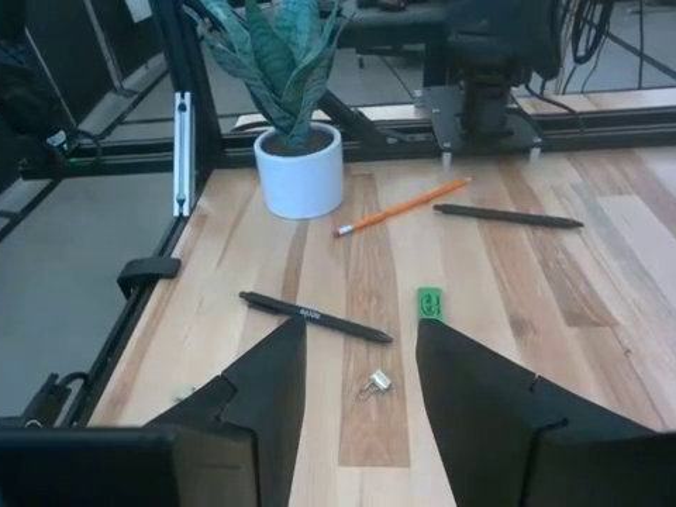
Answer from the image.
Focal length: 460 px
Query: Which one is closer to the lens, the spot at pixel <549, 249> or the spot at pixel <6, 275>, in this image?
Result: spot at pixel <549, 249>
Query: Which is nearer to us in this shot, the spot at pixel <631, 180> or the spot at pixel <275, 51>?
Result: spot at pixel <275, 51>
Query: Please tell me the depth of the spot at pixel <593, 327> as seen from the camera. In metres, please. Digits only.
Result: 0.367
Query: How much distance separates the camera from the spot at pixel <465, 137>, in metres? Digits only.
Result: 0.582
Query: I'm wondering how far the spot at pixel <465, 137> is from the spot at pixel <593, 327>. In metres, please. Digits only.
Result: 0.300
